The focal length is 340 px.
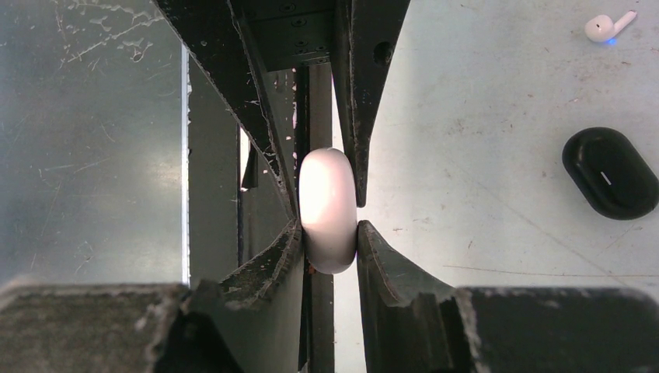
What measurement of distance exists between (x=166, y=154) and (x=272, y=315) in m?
0.33

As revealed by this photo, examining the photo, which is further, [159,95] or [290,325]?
[159,95]

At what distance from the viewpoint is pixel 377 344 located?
80 millimetres

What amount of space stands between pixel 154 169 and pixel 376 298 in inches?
13.56

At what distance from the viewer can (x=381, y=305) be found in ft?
0.24

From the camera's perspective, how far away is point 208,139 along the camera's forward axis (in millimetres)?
334

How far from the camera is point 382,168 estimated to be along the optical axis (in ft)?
0.94

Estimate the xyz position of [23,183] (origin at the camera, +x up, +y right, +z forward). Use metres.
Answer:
(0.005, -0.391, 0.419)

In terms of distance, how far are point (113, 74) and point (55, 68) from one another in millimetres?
96

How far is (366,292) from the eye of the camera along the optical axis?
0.10m

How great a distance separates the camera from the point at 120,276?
0.37 meters

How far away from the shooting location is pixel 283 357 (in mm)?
80

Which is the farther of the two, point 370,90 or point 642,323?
point 370,90

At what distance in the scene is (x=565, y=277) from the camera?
24.4 centimetres

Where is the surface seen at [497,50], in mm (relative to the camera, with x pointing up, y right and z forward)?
(106, 129, 260)

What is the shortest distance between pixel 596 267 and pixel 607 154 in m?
0.08

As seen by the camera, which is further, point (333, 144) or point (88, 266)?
point (88, 266)
